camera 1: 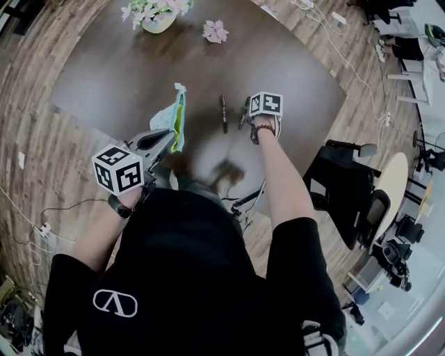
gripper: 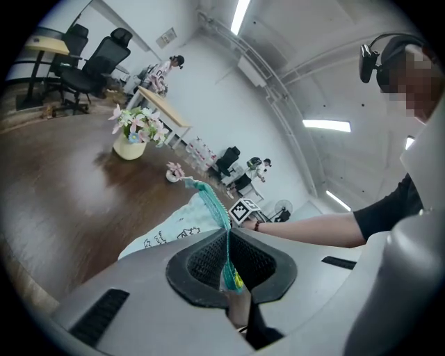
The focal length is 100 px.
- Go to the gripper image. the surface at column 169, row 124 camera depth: 2.90 meters
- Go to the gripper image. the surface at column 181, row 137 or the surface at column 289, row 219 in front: the surface at column 181, row 137
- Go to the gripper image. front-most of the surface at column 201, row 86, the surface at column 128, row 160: the surface at column 128, row 160
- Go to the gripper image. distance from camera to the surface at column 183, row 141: 3.14 meters
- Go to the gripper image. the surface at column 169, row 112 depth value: 1.31 meters
